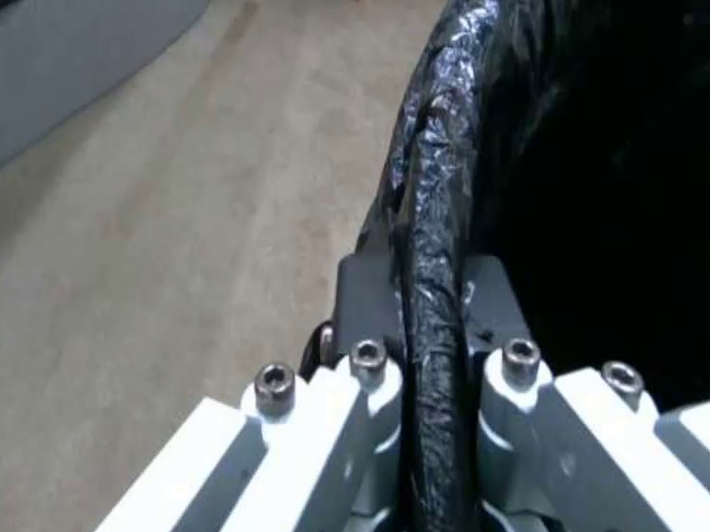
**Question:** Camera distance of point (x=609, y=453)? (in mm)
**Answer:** 63 millimeters

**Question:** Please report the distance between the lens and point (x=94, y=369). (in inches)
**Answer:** 22.8 inches

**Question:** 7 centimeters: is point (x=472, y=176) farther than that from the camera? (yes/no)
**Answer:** yes

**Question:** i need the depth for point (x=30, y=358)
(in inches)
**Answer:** 22.5 inches

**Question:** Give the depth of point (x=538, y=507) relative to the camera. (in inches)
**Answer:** 3.4 inches

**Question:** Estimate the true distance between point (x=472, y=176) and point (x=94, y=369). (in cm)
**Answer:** 59.1 centimeters

